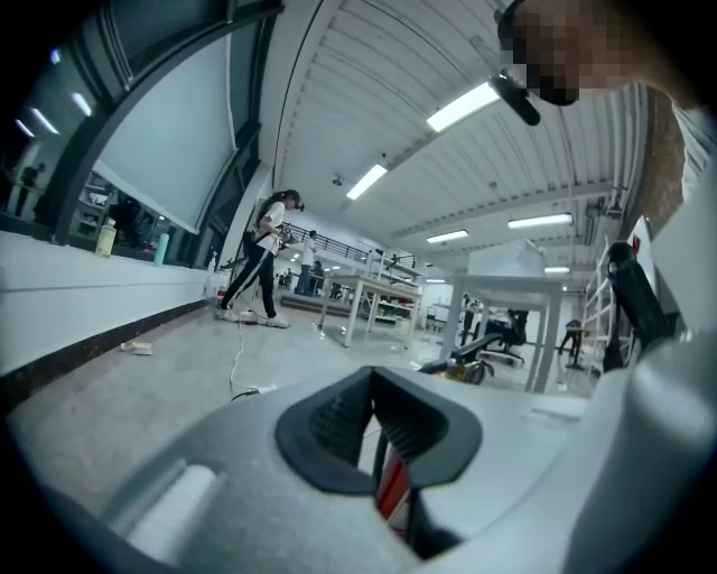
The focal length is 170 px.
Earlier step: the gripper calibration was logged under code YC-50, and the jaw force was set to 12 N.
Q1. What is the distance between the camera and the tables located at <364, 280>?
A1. The camera is 5.4 feet from the tables located at <364, 280>.

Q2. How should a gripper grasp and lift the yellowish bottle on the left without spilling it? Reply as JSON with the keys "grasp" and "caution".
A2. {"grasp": "close gently around the sides of the body", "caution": "keep it level and avoid squeezing hard"}

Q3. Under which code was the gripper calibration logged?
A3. The gripper calibration was logged under code YC-50.

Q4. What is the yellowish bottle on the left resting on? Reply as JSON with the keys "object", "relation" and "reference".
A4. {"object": "yellowish bottle", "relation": "on", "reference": "window ledge"}

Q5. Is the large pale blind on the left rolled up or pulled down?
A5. Pulled down

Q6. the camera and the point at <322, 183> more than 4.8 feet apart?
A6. Yes.

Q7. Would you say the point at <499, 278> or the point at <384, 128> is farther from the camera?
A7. The point at <384, 128>, I'd say.

